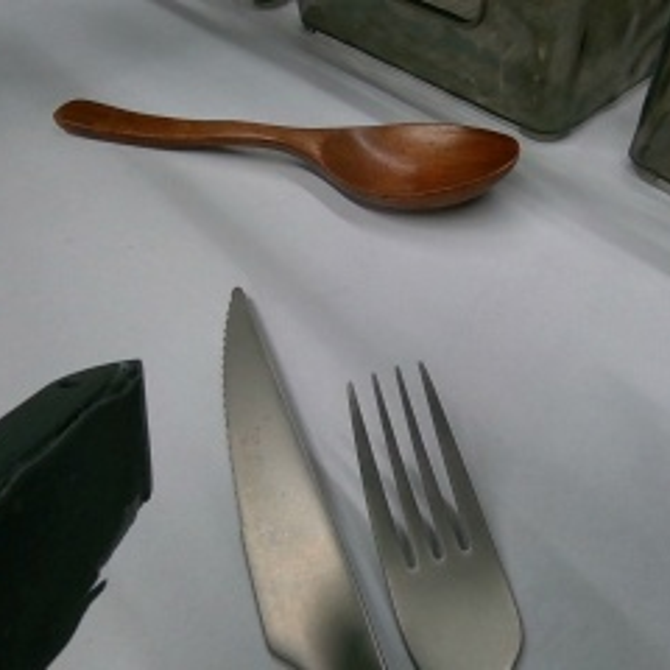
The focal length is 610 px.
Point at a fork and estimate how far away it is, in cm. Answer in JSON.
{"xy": [456, 612], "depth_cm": 11.8}
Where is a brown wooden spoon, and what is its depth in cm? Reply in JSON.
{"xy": [408, 166], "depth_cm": 19.1}
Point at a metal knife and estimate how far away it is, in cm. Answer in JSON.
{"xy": [314, 615], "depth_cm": 11.9}
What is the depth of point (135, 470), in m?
0.078
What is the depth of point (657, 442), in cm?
14.0
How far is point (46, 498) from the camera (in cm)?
6.0
